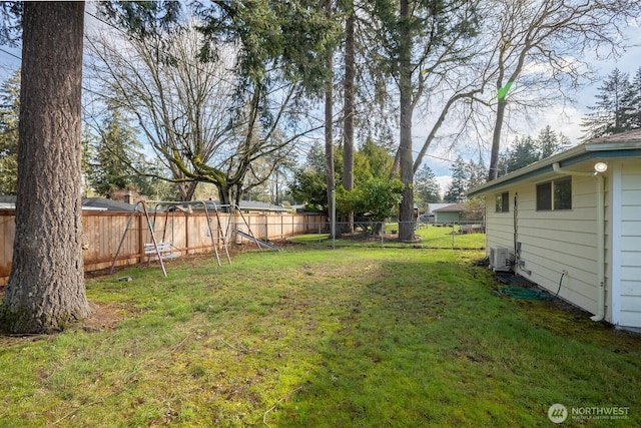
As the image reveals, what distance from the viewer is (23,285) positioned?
322 cm

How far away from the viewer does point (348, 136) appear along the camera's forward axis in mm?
13984

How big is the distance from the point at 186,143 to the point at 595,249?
13468 millimetres

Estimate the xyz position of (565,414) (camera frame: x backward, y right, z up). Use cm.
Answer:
(-200, 173, -142)

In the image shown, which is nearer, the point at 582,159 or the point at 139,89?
the point at 582,159

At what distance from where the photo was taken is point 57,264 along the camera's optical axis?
3.37 m

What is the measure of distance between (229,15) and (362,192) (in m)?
10.5

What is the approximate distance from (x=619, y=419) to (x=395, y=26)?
41.4 feet

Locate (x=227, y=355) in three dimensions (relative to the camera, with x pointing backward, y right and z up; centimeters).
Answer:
(-285, -94, -143)

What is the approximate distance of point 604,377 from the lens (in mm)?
2422

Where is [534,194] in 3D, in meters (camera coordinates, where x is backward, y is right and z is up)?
(-5.67, 4.30, 0.38)

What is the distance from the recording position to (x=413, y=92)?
12789 millimetres

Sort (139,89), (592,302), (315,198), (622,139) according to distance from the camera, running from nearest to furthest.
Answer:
1. (622,139)
2. (592,302)
3. (139,89)
4. (315,198)

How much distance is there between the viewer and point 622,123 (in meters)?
27.7

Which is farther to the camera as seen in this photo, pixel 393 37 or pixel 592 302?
pixel 393 37

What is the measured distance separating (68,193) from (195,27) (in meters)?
3.67

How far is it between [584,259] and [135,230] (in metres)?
10.0

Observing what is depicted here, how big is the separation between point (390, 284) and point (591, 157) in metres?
3.66

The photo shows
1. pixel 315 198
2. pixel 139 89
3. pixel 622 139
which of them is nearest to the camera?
pixel 622 139

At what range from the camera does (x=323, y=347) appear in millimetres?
3020

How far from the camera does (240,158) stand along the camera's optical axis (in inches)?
530

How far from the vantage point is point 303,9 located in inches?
195

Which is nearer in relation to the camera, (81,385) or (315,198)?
(81,385)
